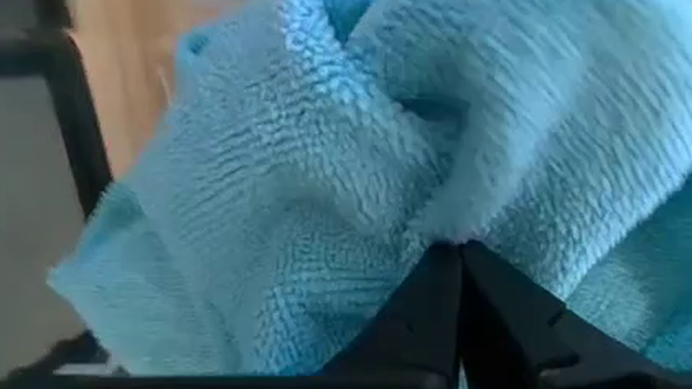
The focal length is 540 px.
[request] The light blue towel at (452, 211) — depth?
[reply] The light blue towel at (452, 211) sits about 100 millimeters away.
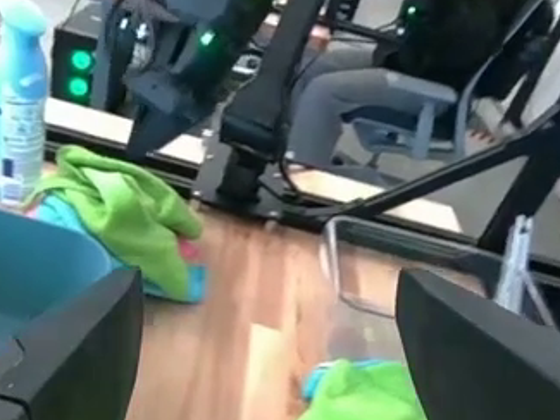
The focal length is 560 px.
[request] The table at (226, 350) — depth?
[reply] The table at (226, 350) sits about 582 millimeters away.
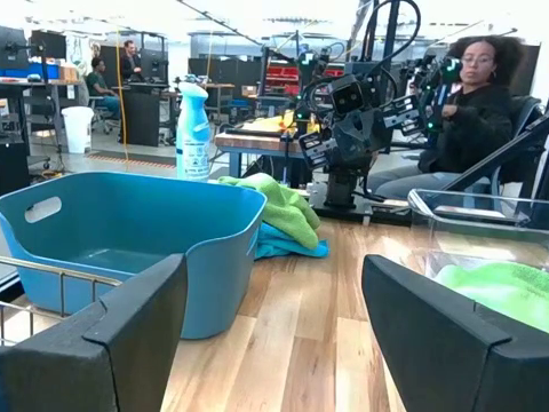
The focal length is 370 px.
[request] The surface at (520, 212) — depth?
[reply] The surface at (520, 212) sits about 653 millimeters away.
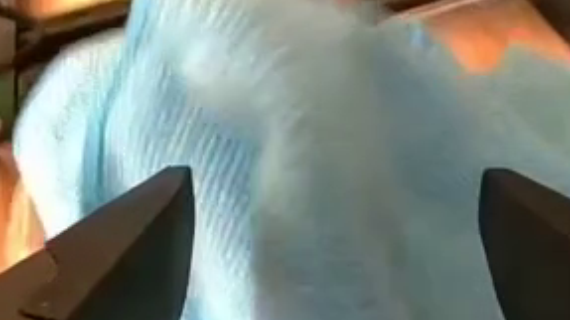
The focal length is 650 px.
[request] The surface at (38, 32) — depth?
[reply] The surface at (38, 32) sits about 374 millimeters away.
